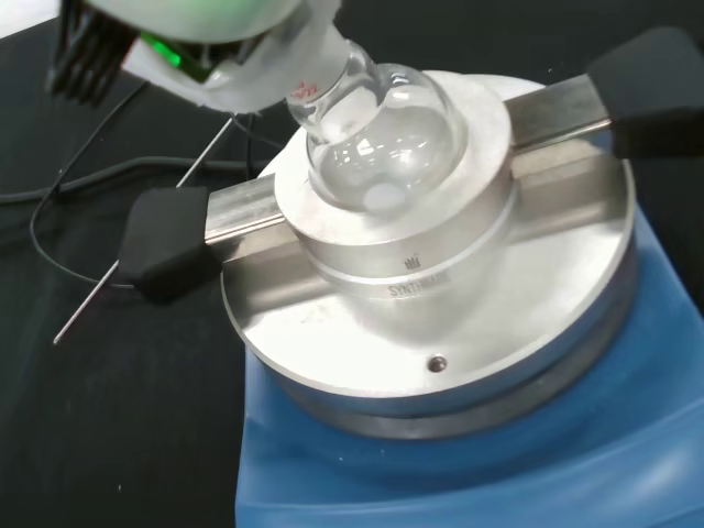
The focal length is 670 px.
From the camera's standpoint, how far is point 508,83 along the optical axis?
247mm

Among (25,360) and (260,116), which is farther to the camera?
(260,116)

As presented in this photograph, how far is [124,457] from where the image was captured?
321mm

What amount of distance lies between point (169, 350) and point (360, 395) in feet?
0.617

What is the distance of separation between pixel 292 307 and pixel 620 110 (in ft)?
0.384

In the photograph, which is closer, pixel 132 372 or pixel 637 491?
pixel 637 491

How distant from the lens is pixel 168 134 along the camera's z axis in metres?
0.487

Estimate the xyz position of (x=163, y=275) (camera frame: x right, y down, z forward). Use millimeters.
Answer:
(-63, 3, 221)

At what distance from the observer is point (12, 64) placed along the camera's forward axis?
0.647m

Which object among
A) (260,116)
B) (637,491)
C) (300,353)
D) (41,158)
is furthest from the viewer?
(41,158)

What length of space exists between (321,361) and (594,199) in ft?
0.324

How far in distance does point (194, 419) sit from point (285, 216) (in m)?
0.152

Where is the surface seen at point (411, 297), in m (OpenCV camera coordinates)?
(0.018, 0.010, 0.209)

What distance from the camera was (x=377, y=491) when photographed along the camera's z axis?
8.23 inches

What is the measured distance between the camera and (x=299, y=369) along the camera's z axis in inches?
8.12

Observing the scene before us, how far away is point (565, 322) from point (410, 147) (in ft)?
0.217

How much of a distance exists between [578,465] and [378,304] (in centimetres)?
7.4

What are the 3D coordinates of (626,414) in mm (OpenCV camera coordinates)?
(80, 44, 200)

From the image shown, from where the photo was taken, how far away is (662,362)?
208 millimetres

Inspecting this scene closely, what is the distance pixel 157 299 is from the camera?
0.753 ft

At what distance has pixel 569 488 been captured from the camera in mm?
188

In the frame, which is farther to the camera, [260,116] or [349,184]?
[260,116]

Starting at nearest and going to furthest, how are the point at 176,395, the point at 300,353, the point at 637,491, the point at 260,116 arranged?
the point at 637,491
the point at 300,353
the point at 176,395
the point at 260,116
